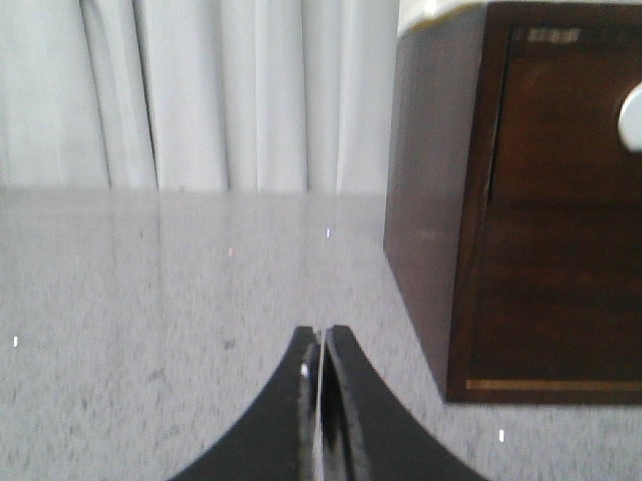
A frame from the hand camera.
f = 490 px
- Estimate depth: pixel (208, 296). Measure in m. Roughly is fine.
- 0.42m
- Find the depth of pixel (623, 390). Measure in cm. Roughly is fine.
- 28cm
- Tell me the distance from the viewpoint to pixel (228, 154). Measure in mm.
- 781mm
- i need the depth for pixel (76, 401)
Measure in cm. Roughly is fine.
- 29cm
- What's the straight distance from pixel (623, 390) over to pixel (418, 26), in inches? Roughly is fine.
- 11in
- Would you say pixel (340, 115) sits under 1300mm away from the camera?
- yes
